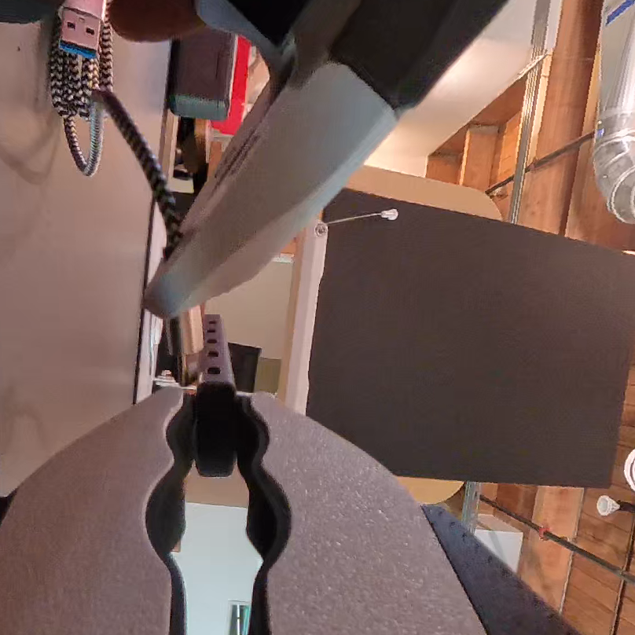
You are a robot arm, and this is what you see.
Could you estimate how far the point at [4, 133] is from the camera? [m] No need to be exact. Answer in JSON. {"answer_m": 0.18}
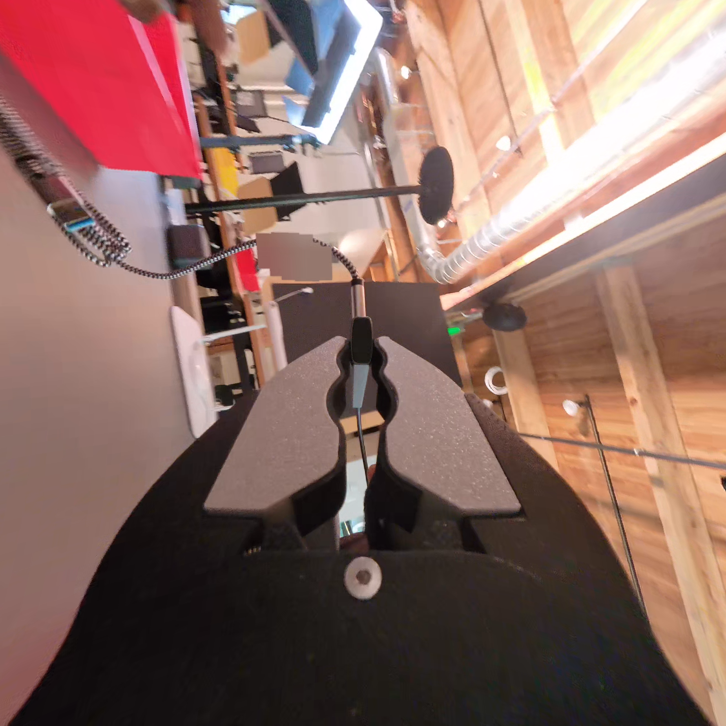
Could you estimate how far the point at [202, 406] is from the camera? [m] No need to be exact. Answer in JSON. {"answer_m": 0.57}
